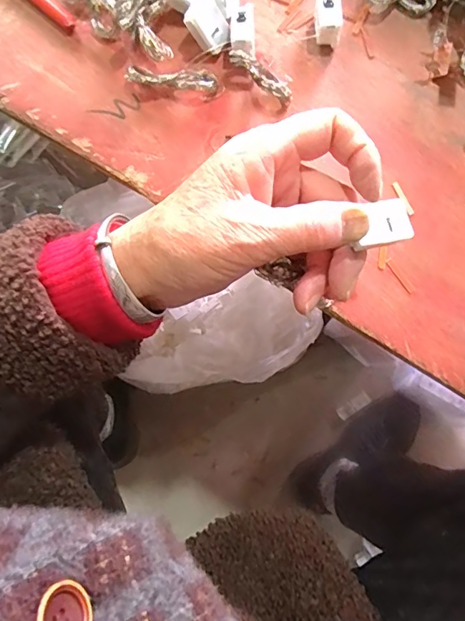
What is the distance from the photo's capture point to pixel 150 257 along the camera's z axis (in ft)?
0.652

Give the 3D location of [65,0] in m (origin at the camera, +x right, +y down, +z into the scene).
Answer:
(-0.108, -0.200, 0.289)

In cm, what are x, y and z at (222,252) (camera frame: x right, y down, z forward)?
(-0.4, -2.4, 19.0)

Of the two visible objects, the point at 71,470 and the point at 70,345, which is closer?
the point at 70,345

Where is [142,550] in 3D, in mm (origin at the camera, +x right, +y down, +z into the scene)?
(-38, 100, 204)

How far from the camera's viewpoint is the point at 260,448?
76.5cm

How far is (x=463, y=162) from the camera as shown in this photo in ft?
0.884

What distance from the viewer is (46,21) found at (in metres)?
0.289

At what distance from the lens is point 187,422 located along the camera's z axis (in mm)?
770

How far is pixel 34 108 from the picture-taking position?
27.9 cm

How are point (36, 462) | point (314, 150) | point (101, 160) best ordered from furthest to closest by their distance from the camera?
point (36, 462)
point (101, 160)
point (314, 150)

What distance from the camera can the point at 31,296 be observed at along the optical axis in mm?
209

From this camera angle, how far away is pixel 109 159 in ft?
0.896

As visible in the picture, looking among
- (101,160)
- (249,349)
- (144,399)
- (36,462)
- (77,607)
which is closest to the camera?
(77,607)

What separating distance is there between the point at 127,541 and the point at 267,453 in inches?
23.00

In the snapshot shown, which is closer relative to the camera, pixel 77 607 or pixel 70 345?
pixel 77 607

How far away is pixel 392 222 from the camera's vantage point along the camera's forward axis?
0.680ft

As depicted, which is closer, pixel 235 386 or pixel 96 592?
pixel 96 592

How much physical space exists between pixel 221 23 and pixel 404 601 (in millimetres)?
420

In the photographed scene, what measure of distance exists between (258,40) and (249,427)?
1.990ft

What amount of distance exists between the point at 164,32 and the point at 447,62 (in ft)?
0.585

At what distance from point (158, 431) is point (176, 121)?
0.584 metres

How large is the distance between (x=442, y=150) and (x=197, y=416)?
596 mm
